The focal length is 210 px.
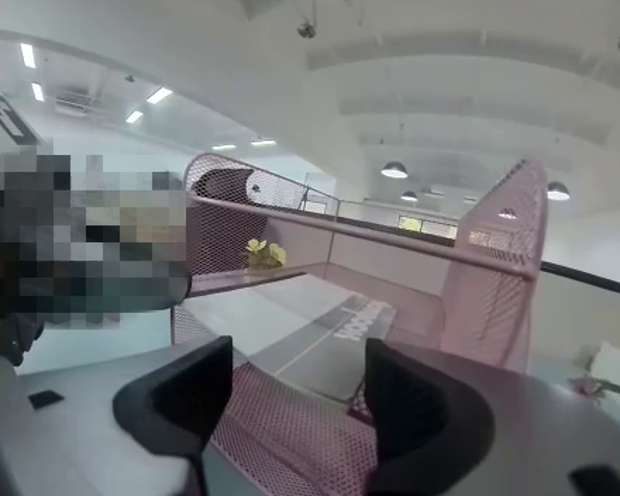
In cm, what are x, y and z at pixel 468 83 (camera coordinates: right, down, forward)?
(244.1, -243.9, 227.6)

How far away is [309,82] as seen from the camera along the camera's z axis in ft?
10.09

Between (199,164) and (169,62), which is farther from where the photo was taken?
(169,62)

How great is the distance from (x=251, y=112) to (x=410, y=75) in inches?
99.92

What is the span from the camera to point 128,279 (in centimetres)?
8.9

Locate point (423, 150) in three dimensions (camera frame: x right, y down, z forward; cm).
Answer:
(256.6, -216.6, 419.7)

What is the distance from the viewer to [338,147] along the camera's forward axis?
14.593ft

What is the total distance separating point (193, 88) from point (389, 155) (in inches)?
174.99

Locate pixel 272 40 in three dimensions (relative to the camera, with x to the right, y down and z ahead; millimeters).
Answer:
(-502, -2938, 2213)

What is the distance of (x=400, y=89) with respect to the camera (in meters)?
2.92

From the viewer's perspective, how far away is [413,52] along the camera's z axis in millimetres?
2128

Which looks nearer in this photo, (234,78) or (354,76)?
(234,78)

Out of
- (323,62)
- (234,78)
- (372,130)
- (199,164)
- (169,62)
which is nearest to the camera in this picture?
(199,164)

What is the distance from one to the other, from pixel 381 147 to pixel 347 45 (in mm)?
2617

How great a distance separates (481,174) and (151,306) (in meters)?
5.98

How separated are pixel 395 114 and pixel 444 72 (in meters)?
1.30

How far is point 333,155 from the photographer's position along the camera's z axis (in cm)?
443.3

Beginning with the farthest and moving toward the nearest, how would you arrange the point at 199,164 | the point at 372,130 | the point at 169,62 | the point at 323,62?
1. the point at 372,130
2. the point at 323,62
3. the point at 169,62
4. the point at 199,164

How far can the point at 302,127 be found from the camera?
3461 mm

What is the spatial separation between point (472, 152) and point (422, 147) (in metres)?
1.10

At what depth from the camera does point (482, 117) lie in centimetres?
273.8

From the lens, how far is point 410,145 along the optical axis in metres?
4.21

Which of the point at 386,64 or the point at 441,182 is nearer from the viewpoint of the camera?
the point at 386,64
